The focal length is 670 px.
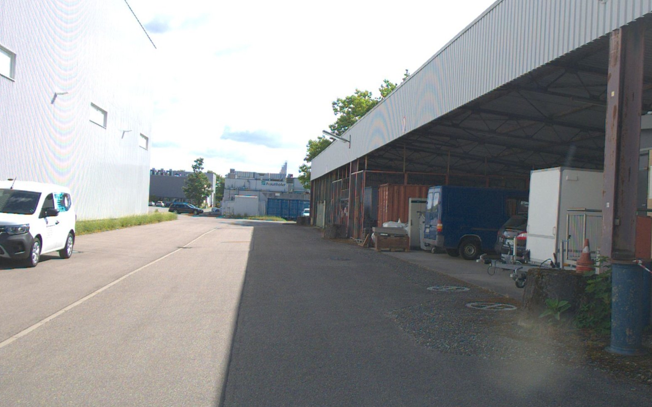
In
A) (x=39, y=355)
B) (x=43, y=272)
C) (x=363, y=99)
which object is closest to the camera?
(x=39, y=355)

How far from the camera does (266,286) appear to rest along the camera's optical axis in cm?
1319

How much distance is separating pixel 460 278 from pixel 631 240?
6465mm

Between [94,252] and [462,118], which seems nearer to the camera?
[94,252]

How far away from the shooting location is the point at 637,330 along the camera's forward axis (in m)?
8.36

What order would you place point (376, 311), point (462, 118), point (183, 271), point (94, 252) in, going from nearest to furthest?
point (376, 311) < point (183, 271) < point (94, 252) < point (462, 118)

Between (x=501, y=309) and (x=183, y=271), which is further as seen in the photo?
(x=183, y=271)

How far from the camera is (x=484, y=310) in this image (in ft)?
34.0

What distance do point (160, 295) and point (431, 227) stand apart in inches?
493

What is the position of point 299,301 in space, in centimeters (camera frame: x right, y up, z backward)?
(-43, -156, -1126)

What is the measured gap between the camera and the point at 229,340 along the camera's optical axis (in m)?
7.72

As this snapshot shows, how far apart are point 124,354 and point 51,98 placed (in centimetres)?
2710

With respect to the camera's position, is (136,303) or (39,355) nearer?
(39,355)

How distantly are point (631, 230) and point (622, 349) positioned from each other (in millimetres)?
2315

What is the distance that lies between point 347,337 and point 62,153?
2877cm

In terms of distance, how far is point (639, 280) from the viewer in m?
8.67

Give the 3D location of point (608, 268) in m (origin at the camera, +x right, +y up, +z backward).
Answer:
(3.47, -0.76, -8.15)

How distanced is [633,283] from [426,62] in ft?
43.1

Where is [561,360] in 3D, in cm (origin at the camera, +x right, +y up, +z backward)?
(245, -156, -694)

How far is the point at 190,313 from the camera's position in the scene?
32.1ft

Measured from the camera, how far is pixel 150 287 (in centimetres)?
1299

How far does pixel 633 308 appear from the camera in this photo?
284 inches

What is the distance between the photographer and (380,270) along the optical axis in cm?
1716
